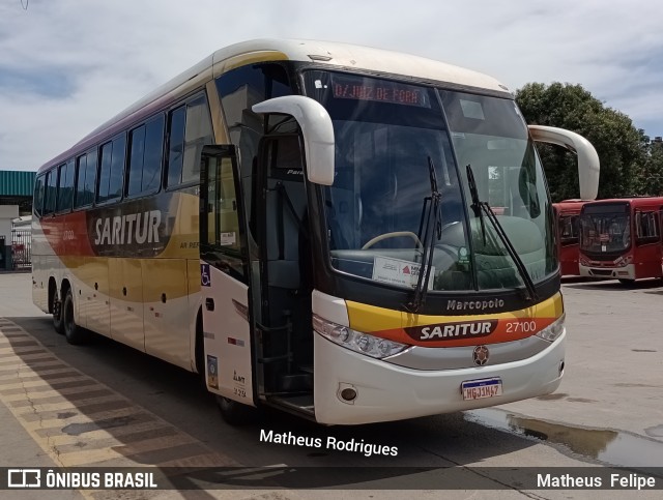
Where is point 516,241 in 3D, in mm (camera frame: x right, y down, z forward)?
(1522, -68, 5855)

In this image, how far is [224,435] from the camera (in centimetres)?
670

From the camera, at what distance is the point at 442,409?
5328 millimetres

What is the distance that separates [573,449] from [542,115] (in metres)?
31.1

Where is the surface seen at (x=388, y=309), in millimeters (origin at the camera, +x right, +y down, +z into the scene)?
(419, 431, 5188)

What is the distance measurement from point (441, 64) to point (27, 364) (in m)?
8.11

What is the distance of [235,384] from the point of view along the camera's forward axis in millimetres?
6082

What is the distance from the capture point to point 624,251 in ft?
75.9

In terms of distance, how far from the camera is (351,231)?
5.40m

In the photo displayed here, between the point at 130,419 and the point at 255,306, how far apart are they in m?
2.48

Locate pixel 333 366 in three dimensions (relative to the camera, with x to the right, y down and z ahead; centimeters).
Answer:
(1, 84, 512)

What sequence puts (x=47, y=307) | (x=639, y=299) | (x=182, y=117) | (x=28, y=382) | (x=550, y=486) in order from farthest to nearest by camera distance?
(x=639, y=299), (x=47, y=307), (x=28, y=382), (x=182, y=117), (x=550, y=486)

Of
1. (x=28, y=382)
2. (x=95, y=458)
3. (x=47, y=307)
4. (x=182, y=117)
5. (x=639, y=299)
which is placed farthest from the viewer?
(x=639, y=299)

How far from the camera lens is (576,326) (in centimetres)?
1433

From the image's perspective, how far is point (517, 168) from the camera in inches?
246

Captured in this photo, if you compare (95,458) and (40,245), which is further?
(40,245)

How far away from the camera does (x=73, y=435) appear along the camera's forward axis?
6.86 metres

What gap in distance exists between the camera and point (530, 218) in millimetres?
6117

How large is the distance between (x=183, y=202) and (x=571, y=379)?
211 inches

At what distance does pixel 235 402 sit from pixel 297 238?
189 cm

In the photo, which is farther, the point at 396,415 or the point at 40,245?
the point at 40,245

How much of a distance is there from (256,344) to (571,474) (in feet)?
8.62

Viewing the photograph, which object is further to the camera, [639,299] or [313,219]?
[639,299]
